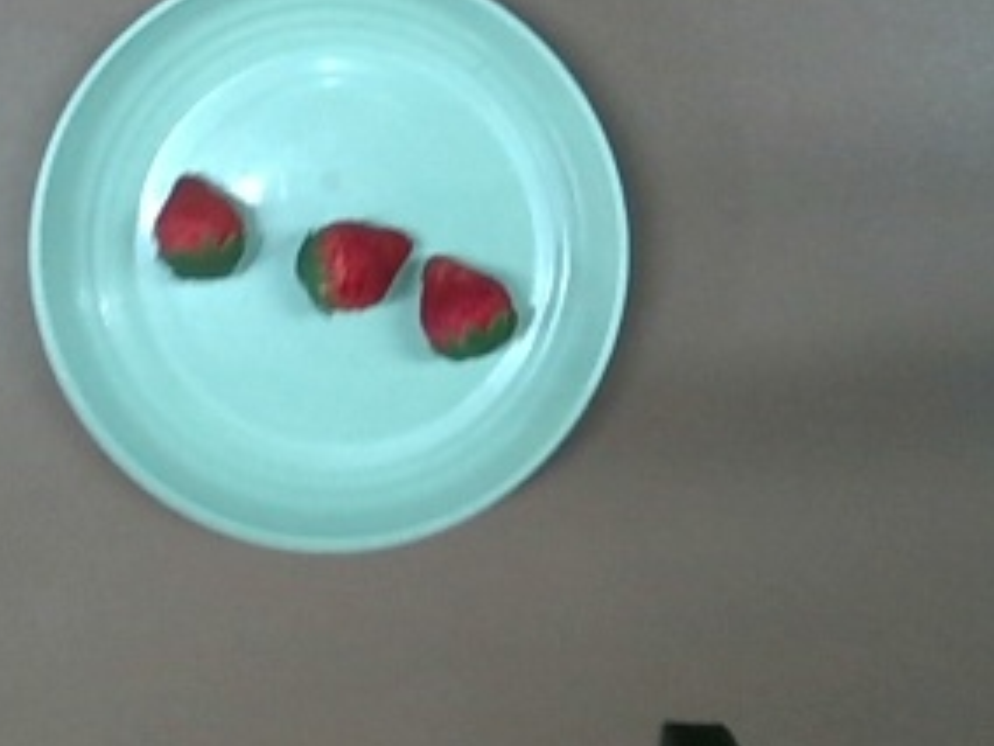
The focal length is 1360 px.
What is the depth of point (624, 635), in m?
0.479
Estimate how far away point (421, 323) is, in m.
0.453
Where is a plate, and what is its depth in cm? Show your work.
Location: (330, 446)
Edges: (117, 40), (540, 463)
Span in the image = √((540 - 117)² + (463 - 40)²) = 598 px
Real span ≈ 19.9 cm
Depth = focal length · real span / span in the image = 1360 · 19.9 / 598 = 45.3 cm
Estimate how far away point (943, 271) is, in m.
0.461
